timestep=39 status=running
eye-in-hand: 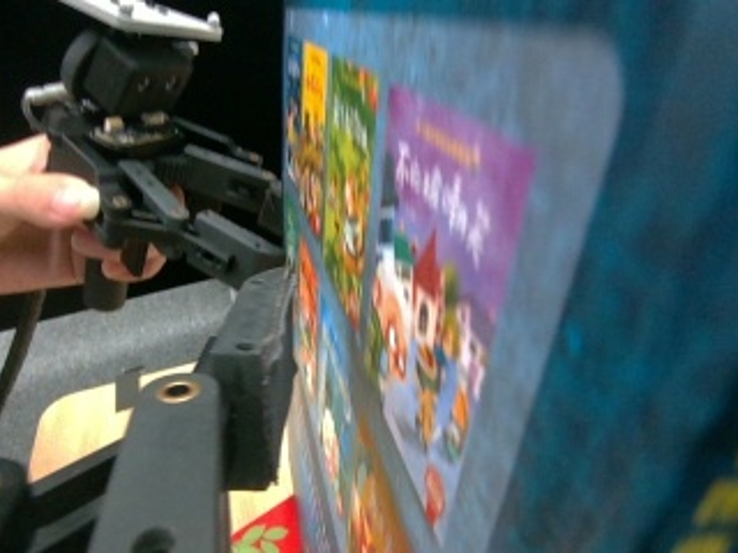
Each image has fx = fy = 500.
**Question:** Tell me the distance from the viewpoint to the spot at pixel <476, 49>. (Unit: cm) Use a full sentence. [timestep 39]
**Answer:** The spot at pixel <476, 49> has a depth from the camera of 6.2cm.

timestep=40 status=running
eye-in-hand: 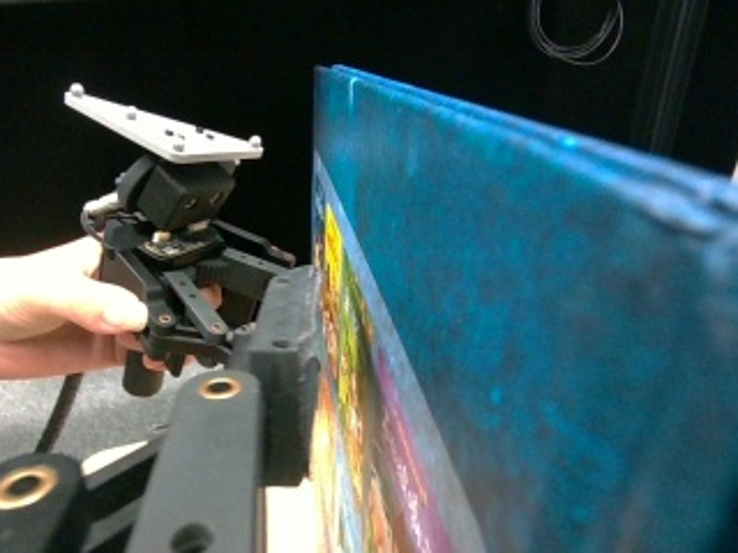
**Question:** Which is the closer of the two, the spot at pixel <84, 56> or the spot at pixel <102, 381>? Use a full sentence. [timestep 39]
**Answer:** In the depth comparison of the spot at pixel <84, 56> and the spot at pixel <102, 381>, the closer one is the spot at pixel <84, 56>.

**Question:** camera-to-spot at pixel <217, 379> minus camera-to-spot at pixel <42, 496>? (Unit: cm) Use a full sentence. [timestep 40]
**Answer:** Relative to the camera, the spot at pixel <217, 379> is deeper than the spot at pixel <42, 496> by 2.3cm.

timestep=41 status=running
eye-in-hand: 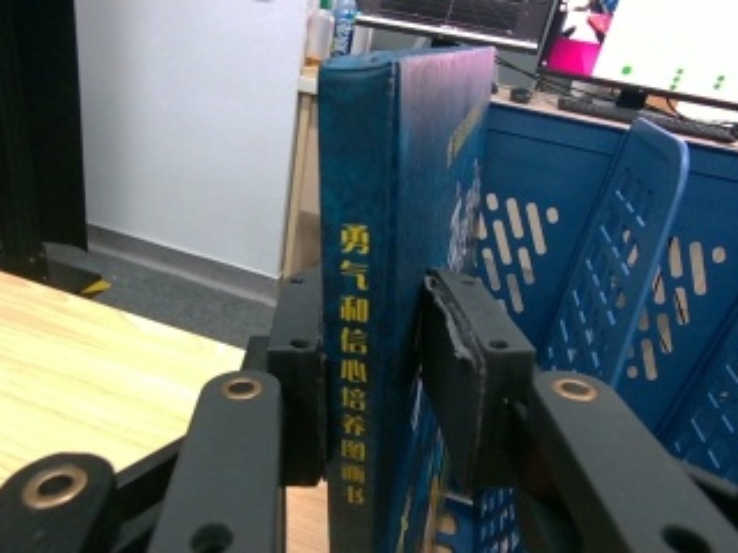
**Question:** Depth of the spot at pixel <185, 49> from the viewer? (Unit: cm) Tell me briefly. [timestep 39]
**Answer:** The spot at pixel <185, 49> sits 23.4cm from the camera.

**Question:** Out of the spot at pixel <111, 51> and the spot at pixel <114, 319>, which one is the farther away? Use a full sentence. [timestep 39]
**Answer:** When the spot at pixel <111, 51> and the spot at pixel <114, 319> are compared by camera distance, the farther is the spot at pixel <114, 319>.

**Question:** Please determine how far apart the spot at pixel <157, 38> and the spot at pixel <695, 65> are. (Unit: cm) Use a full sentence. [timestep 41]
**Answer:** As the crow flies, the spot at pixel <157, 38> to the spot at pixel <695, 65> is 153.4cm.

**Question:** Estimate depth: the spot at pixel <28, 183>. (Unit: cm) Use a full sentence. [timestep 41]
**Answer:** Measured from the camera, the spot at pixel <28, 183> is 134.5cm away.

